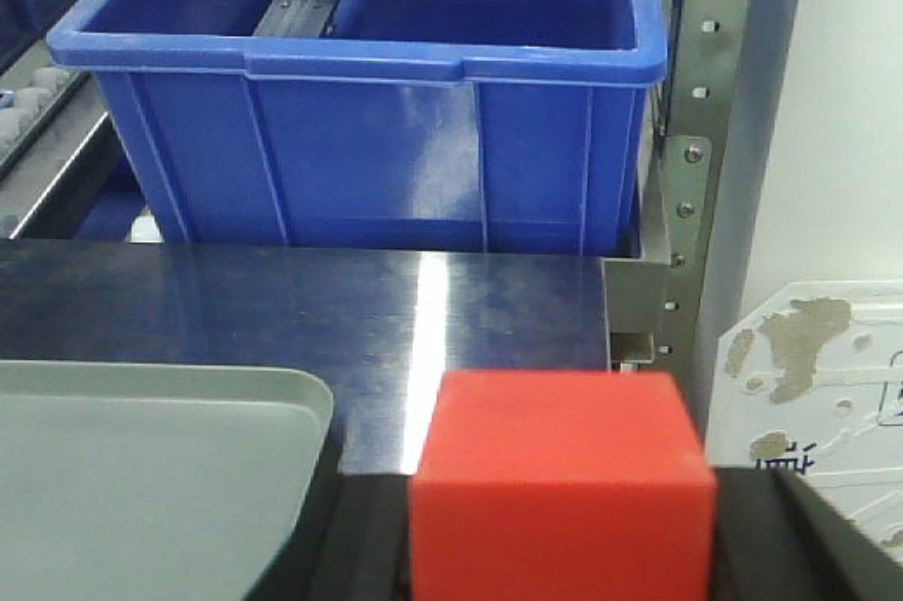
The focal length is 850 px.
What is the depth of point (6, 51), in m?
0.76
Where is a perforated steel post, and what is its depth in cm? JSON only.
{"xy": [694, 153], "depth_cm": 66.5}
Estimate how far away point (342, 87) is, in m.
0.49
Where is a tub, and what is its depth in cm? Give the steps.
Pixel: (373, 108)
Edge pixels: (97, 83), (659, 83)
Size in the image = 659 − 97 = 562 px
Real size ≈ 32.2 cm
Distance from the camera = focal length × real size / size in the image = 850 × 32.2 / 562 = 48.7 cm
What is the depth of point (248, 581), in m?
0.35
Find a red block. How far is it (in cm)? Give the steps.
Pixel: (564, 542)
Edge pixels: (411, 549), (711, 549)
Size in the image = 711 − 411 = 300 px
Real size ≈ 3.0 cm
Distance from the camera = focal length × real size / size in the image = 850 × 3.0 / 300 = 8.5 cm
